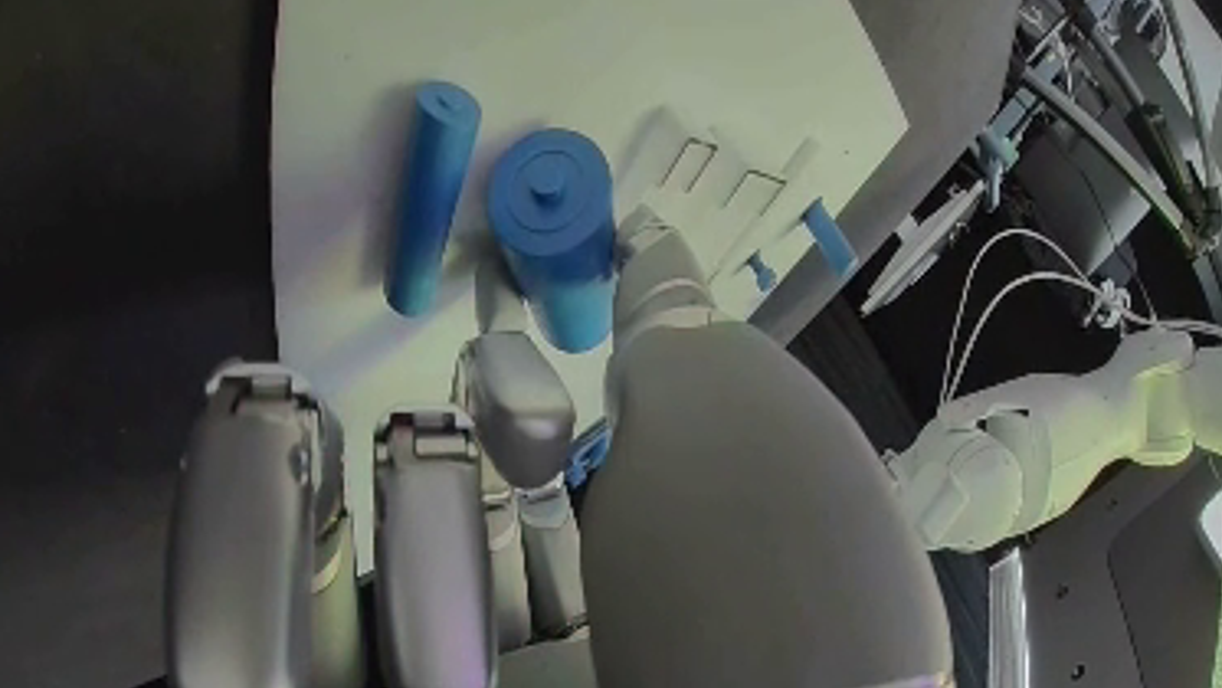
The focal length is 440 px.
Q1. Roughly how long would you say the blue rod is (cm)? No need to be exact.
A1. 5 cm

